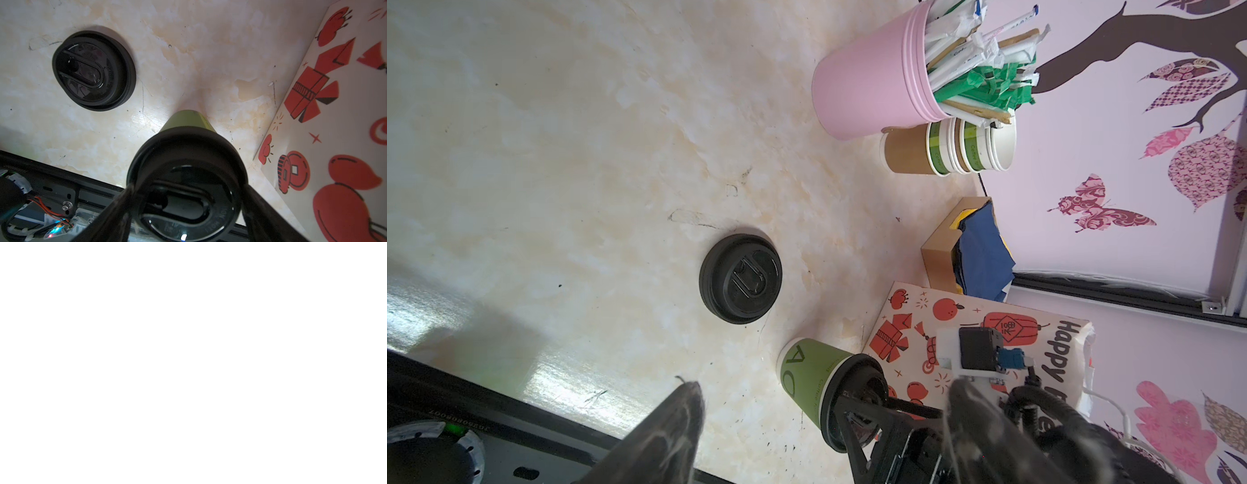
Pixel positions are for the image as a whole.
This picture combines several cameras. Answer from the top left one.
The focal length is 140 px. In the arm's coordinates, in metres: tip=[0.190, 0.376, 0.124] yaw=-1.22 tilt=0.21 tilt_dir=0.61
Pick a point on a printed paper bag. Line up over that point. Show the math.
Printed paper bag: at (334, 105)
Going straight down, the gripper lands at: (190, 129)
Error right in the picture ≈ 0.119 m
Error up in the picture ≈ 0.052 m
Picture right, in the arm's axes = (cos(yaw), sin(yaw)) = (cos(-1.22), sin(-1.22)) = (0.344, -0.939)
Picture up, in the arm's axes = (-sin(yaw), cos(yaw)) = (0.939, 0.344)
Move = error right × picture right + error up × picture up = 0.119 × (0.344, -0.939) + 0.052 × (0.939, 0.344) = (0.090, -0.094) m
New position = tip + move = (0.190, 0.376) + (0.090, -0.094) = (0.280, 0.282) m
Length of the move = √(0.090² + (-0.094)²) = 0.130 m
Lined up before the move (within 0.02 m)? 0.130 ≥ 0.02, so no
